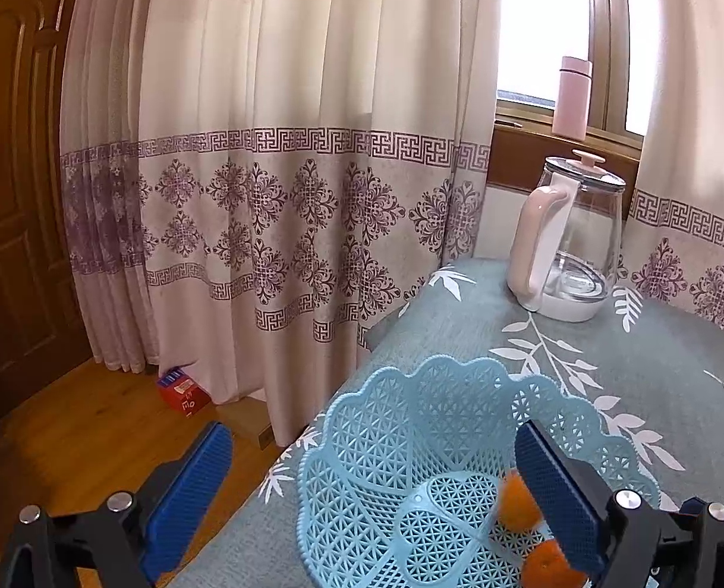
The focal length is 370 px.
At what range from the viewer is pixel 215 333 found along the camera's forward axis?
1064 millimetres

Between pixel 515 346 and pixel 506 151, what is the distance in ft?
1.33

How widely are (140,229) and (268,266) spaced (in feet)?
2.13

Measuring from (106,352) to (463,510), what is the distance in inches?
59.72

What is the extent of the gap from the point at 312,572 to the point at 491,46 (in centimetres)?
71.0

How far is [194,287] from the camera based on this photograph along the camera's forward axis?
1.04 meters

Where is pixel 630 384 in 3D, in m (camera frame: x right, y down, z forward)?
(0.281, 0.089, 0.298)

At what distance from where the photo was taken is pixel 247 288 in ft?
3.21

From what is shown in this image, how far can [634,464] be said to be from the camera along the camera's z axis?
0.554 feet

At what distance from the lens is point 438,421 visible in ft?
0.76

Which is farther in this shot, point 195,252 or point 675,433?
point 195,252

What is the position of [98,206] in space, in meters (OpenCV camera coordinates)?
(-0.887, -0.315, 0.982)

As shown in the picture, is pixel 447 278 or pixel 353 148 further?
pixel 353 148

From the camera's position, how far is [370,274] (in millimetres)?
729

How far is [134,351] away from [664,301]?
1642mm

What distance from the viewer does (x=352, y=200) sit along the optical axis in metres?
0.71

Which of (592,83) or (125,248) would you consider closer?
(592,83)

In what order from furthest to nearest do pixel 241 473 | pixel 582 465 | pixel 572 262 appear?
pixel 241 473
pixel 572 262
pixel 582 465

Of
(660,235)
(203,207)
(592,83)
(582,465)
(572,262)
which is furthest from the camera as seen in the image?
(203,207)

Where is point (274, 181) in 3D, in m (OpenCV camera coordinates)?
(-0.175, -0.227, 0.695)

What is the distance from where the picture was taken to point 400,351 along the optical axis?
0.33 meters

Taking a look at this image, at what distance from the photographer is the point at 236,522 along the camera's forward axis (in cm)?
18.1

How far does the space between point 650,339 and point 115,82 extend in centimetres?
150.7
